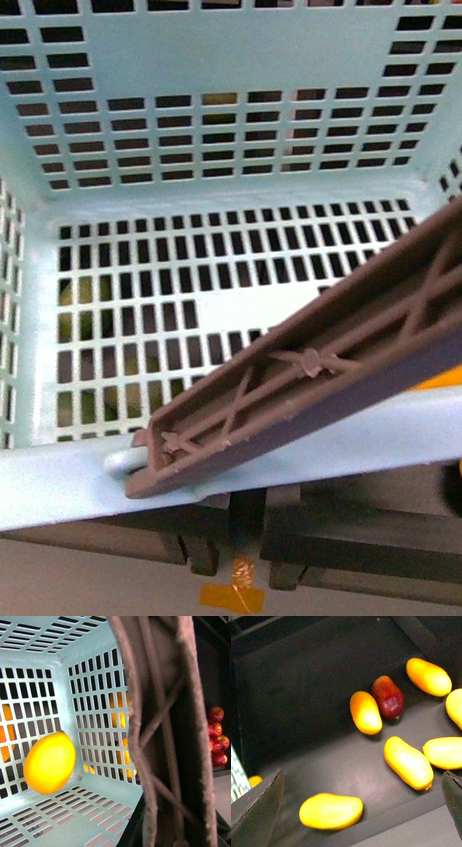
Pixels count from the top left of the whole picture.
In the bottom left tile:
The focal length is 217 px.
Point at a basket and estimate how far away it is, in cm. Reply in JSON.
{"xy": [32, 827], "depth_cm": 26.4}
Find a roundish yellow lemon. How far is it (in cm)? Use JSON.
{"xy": [49, 762], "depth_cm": 27.8}
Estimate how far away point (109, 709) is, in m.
0.291
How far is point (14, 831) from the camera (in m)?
0.257
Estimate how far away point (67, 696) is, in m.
0.336
